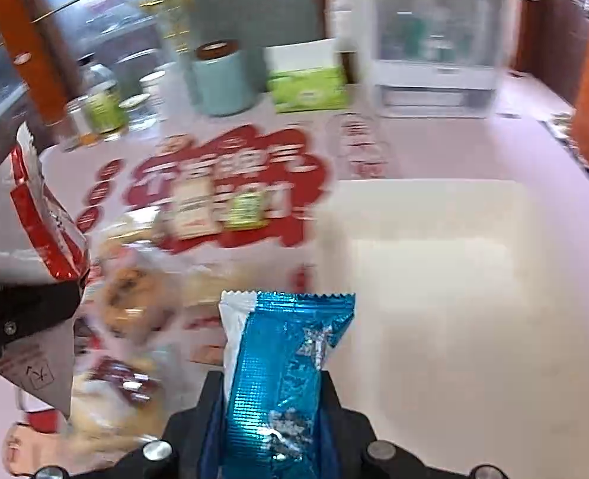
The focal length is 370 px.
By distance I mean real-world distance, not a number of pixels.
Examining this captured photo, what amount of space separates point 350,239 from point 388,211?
54 millimetres

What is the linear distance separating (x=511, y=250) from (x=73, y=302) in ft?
1.387

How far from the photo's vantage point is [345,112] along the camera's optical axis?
61.9 centimetres

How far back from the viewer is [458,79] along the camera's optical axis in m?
0.509

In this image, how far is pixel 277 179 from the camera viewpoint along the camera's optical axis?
0.508 m

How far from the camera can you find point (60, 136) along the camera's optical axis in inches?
26.65

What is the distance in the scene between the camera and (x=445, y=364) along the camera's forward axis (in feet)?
0.994

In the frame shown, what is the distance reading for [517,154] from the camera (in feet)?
1.673

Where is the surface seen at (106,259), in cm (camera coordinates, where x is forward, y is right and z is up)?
(43.6, -25.0, -2.1)

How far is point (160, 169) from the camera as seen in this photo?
57.0cm

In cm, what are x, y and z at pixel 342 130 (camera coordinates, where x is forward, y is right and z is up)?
(57.9, 8.1, 18.1)

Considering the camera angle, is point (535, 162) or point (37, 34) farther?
point (37, 34)

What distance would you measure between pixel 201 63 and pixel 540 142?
624mm

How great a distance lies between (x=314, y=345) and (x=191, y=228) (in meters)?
0.366

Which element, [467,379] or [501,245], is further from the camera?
[501,245]

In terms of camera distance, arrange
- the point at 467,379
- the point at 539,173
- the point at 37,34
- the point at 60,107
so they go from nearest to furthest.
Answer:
the point at 467,379 < the point at 539,173 < the point at 37,34 < the point at 60,107

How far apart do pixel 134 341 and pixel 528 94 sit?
9.634 feet

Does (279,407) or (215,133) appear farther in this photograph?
(215,133)

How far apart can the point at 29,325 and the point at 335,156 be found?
48.1 cm

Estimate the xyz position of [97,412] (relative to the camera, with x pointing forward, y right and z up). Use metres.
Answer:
(0.264, -0.178, -0.153)

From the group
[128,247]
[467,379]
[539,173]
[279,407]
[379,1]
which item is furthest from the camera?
[539,173]

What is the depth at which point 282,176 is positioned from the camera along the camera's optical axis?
513mm

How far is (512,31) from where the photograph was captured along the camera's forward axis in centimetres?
232.0
